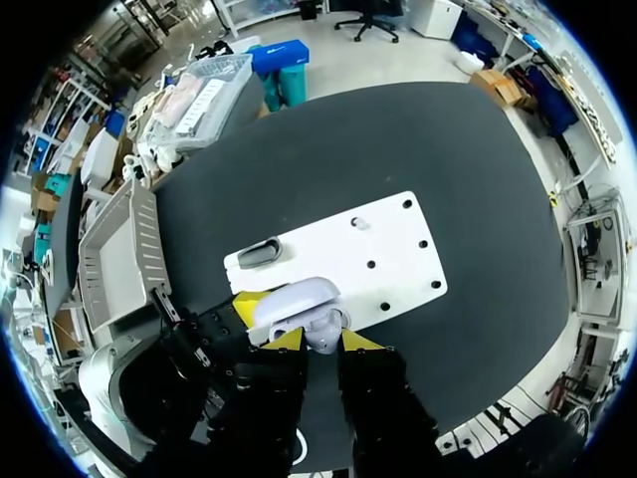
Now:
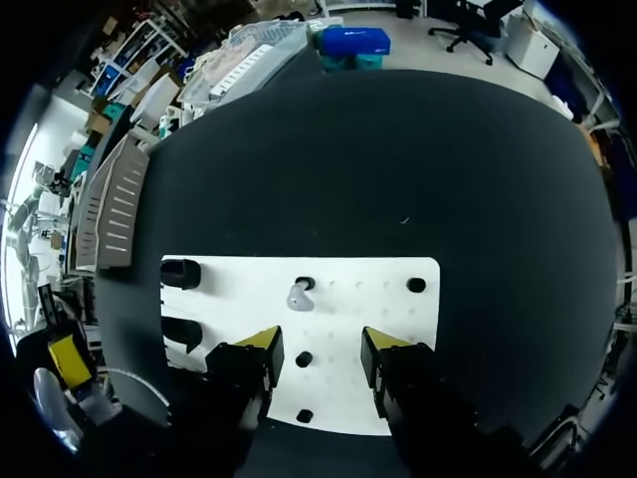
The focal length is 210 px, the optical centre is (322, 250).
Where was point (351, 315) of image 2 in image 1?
[384, 229]
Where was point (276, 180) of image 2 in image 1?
[308, 175]
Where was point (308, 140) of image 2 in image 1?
[317, 148]
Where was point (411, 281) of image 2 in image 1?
[405, 202]
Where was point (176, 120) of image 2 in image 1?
[139, 167]
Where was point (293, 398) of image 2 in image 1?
[373, 298]
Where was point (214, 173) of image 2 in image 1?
[252, 183]
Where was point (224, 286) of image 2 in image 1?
[299, 247]
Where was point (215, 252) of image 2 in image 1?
[280, 232]
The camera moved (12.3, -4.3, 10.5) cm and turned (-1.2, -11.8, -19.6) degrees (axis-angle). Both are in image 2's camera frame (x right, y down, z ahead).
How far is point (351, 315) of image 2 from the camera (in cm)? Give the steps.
In image 1: (384, 229)
Lens distortion: small
Without the rotation = (384, 229) rotated by (1.2, 11.8, 19.6) degrees = (439, 254)
Shift in x = 439 - 351 = 88 px
Pixels from centre = 439 - 322 = 117 px
Depth = (focal length * move right - pixels from centre * move ahead) / shift = (210 * 12.3 - 117 * 10.5) / 88 = (2583 - 1228.5) / 88 = 1354.5 / 88 = 15.4 cm
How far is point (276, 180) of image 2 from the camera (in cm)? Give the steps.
In image 1: (308, 175)
Lens distortion: small
Without the rotation = (308, 175) rotated by (1.2, 11.8, 19.6) degrees = (378, 176)
Shift in x = 378 - 276 = 102 px
Pixels from centre = 378 - 322 = 56 px
Depth = (focal length * move right - pixels from centre * move ahead) / shift = (210 * 12.3 - 56 * 10.5) / 102 = (2583 - 588) / 102 = 1995 / 102 = 19.6 cm
